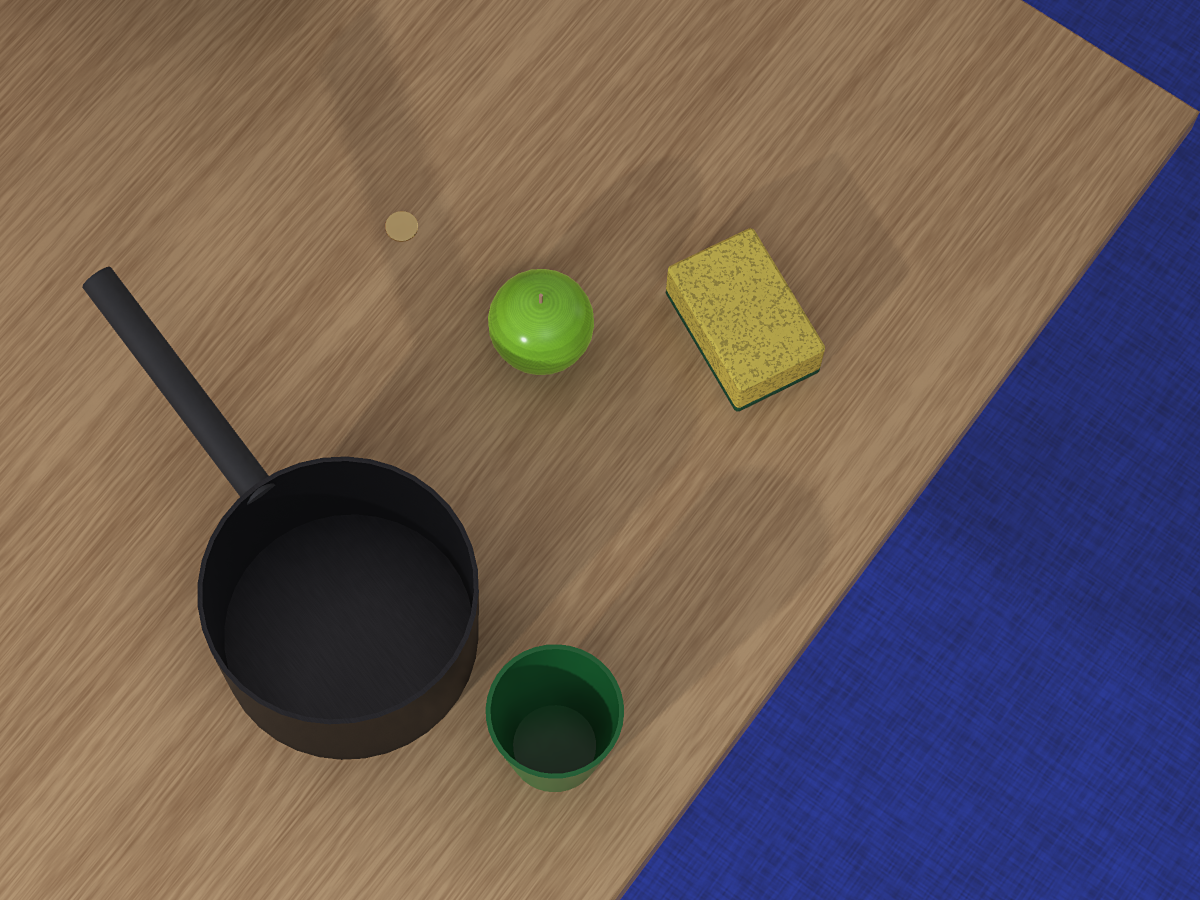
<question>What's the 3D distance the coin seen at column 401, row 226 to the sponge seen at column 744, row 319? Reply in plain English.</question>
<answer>About 0.25 m.</answer>
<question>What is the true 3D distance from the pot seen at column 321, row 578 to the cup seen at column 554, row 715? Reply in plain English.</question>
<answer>About 0.17 m, straight-line.</answer>
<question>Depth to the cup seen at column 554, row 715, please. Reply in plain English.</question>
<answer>1.64 m from the camera.</answer>
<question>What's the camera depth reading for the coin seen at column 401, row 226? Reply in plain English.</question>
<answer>Around 1.76 m.</answer>
